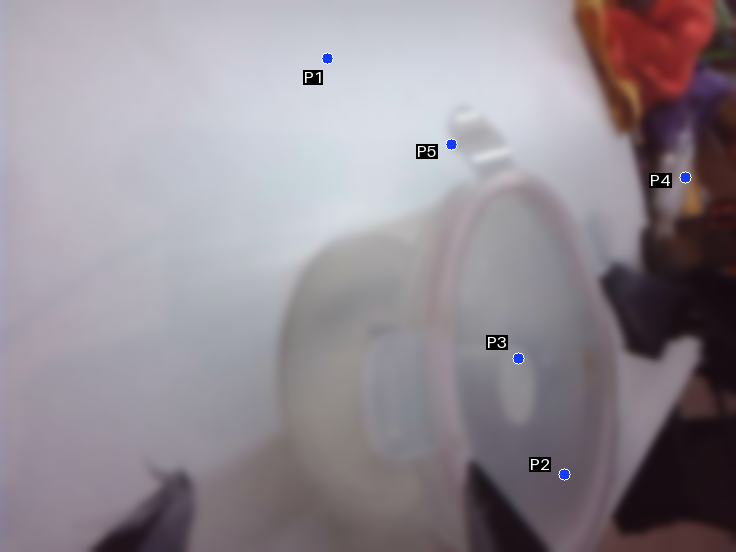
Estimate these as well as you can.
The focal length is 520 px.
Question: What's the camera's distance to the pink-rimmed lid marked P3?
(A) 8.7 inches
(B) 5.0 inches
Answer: A

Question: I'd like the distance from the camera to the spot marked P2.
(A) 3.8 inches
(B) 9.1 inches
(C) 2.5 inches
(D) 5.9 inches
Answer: B

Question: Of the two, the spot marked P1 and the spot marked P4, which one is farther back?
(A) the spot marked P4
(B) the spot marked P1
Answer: A

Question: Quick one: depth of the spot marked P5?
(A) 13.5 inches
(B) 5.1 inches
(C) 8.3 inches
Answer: A

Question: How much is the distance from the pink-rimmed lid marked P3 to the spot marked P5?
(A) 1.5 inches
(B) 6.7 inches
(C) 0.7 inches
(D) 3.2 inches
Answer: B

